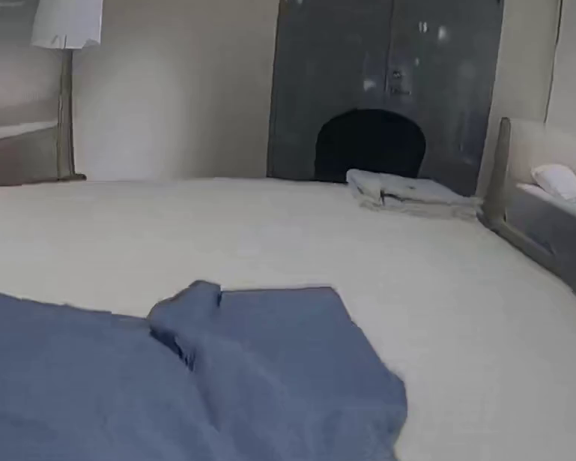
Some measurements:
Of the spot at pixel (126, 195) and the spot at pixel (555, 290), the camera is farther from the spot at pixel (126, 195).
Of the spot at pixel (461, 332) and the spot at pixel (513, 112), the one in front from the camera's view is the spot at pixel (461, 332).
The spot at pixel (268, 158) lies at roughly 2.87 meters from the camera.
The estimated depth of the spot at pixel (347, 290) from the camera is 0.50 meters.
